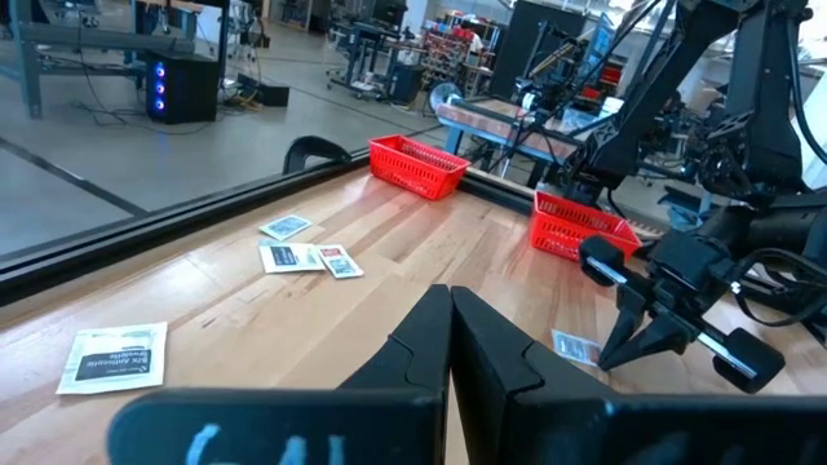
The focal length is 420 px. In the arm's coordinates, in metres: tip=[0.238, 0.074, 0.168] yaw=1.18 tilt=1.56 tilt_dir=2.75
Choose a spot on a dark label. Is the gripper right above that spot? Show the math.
Dark label: at (101, 366)
Spot straight below the gripper: below the image
Offset right in the image ≈ -0.169 m
Offset up in the image ≈ 0.111 m
Image right, in the arm's axes = (cos(yaw), sin(yaw)) = (cos(1.18), sin(1.18)) = (0.381, 0.925)
Image up, in the arm's axes = (-sin(yaw), cos(yaw)) = (-0.925, 0.381)
Move = offset right × image right + offset up × image up = -0.169 × (0.381, 0.925) + 0.111 × (-0.925, 0.381) = (-0.167, -0.114) m
Target = tip + move = (0.238, 0.074) + (-0.167, -0.114) = (0.071, -0.040) m
Distance to move = √((-0.167)² + (-0.114)²) = 0.202 m
Lined up (within 0.02 m)? 0.202 ≥ 0.02, so no
